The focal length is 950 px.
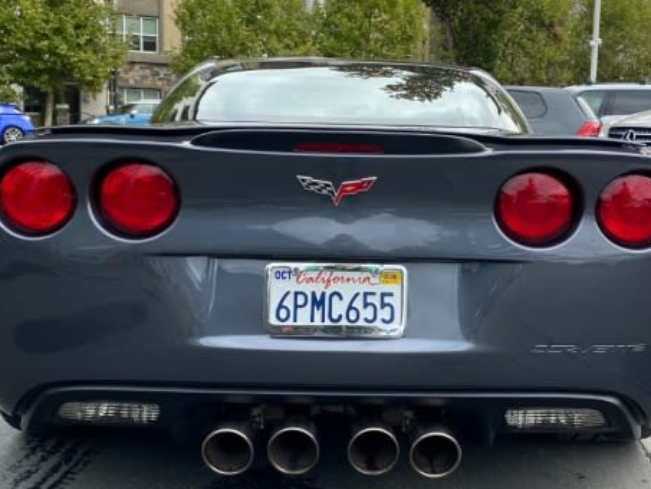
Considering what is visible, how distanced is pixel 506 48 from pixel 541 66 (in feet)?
11.1

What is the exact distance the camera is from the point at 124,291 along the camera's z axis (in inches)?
97.3

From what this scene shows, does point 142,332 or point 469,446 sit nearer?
point 142,332

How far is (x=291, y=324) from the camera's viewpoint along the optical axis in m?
2.44

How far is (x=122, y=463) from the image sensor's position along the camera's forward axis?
3.20 metres

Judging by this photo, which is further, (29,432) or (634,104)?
(634,104)

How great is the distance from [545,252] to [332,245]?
557mm

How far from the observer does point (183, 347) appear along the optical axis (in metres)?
2.45

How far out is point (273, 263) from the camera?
2455 millimetres

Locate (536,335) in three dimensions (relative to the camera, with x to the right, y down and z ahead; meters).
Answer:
(0.55, 0.24, 2.44)

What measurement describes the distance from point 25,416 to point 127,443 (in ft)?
2.52

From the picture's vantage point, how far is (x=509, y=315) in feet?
8.01

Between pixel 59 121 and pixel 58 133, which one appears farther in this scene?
pixel 59 121

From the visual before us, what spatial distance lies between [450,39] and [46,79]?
1572 centimetres

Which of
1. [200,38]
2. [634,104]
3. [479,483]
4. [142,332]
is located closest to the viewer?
[142,332]

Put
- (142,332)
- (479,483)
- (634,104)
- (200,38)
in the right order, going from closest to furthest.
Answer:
1. (142,332)
2. (479,483)
3. (634,104)
4. (200,38)

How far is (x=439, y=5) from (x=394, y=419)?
21.5m

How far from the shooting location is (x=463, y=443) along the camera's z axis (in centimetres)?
326

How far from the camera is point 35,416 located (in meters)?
2.61

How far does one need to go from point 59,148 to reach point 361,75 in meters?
1.51

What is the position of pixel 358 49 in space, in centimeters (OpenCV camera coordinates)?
(132, -772, 3747)

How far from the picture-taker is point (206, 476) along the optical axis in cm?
311

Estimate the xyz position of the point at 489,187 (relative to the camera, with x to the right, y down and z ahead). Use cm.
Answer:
(43, -15, 247)
